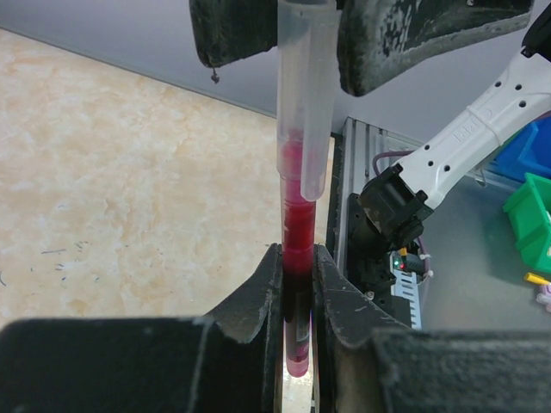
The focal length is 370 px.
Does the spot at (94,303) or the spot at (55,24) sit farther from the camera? The spot at (55,24)
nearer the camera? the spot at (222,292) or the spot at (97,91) The spot at (222,292)
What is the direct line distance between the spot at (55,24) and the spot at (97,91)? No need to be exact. 0.21 m
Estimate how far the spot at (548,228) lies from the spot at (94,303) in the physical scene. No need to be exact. 0.68 m
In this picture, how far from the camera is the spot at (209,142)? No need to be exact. 0.63 m
